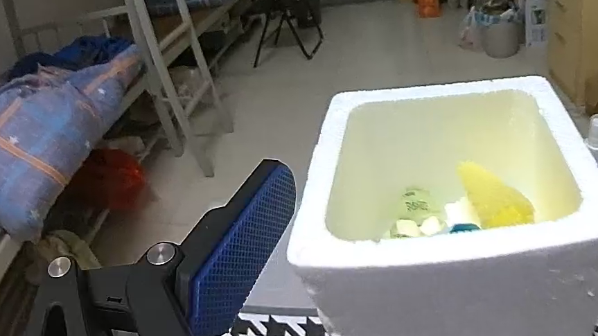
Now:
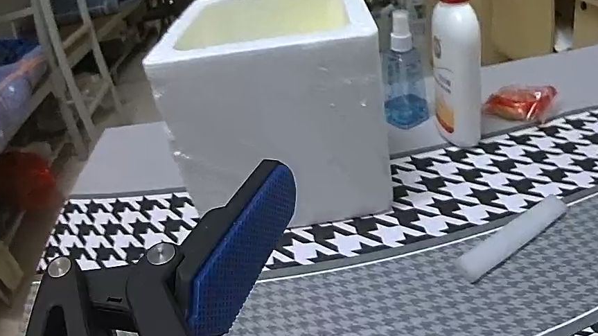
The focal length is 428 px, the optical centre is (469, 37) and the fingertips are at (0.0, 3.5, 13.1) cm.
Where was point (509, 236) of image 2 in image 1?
out of view
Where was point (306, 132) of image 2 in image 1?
[507, 320]
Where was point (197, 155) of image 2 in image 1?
out of view
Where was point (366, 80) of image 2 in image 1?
out of view
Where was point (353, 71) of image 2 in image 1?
[589, 268]
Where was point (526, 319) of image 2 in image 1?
out of view
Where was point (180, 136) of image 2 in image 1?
[340, 326]
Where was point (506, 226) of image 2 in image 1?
out of view
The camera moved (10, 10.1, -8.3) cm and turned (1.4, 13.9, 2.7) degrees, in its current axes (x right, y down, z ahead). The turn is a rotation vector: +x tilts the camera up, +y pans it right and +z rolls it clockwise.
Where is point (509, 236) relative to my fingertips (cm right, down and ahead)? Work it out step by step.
In image 1: out of view, so can't triangulate
Depth by eye ≈ 30.2 cm
Right of the camera ≈ 3.1 cm
Down from the camera ≈ 15.2 cm
From the fingertips = (right, down, depth) - fingertips = (3.1, 15.2, 30.2) - (0.0, 3.5, 13.1) = (3.1, 11.7, 17.1) cm
Would closing now pinch that exact spot? no
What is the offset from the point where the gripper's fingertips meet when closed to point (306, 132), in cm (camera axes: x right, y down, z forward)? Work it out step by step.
In image 1: (507, 320)
Lens distortion: too large to triangulate
Depth by eye ≈ 28.7 cm
Right of the camera ≈ -11.7 cm
Down from the camera ≈ 6.8 cm
From the fingertips = (right, down, depth) - fingertips = (-11.7, 6.8, 28.7) - (0.0, 3.5, 13.1) = (-11.7, 3.3, 15.6) cm
Would closing now pinch that exact spot? no
